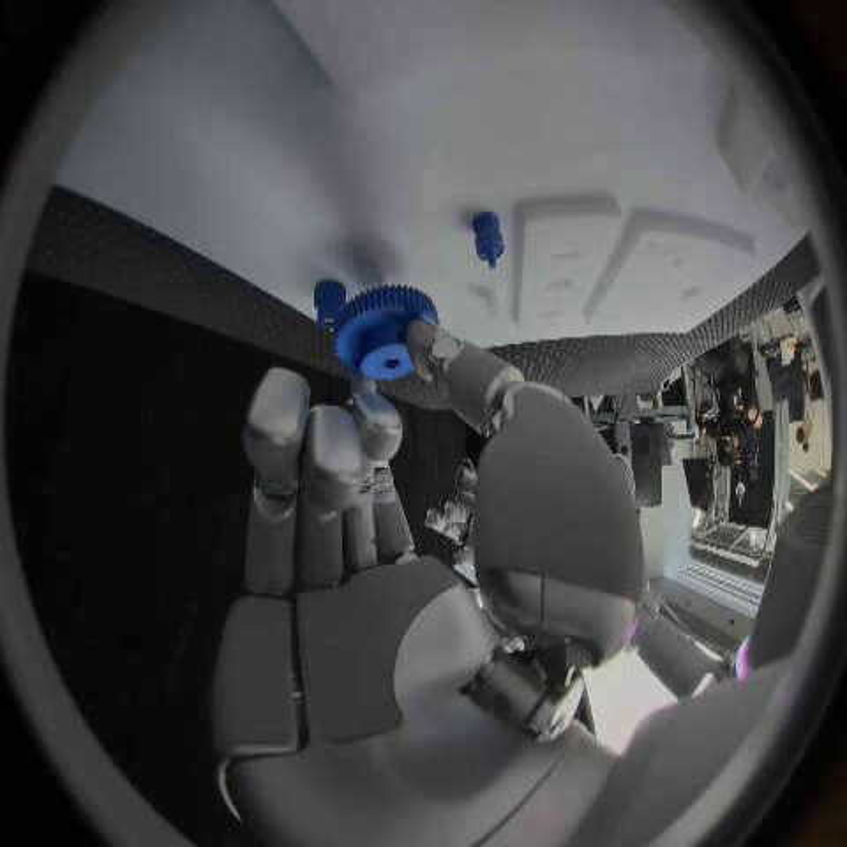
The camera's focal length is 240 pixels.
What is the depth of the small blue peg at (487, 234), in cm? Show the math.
Actual size: about 2.3 cm
Edges: (483, 212), (494, 266)
Apparent size = sqrt((494 - 483)^2 + (266 - 212)^2) = 55 px
Distance from the camera = focal length * actual size / apparent size = 240 * 2.3 / 55 = 10.0 cm
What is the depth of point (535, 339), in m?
0.23
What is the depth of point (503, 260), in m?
0.12
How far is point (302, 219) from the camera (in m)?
0.09
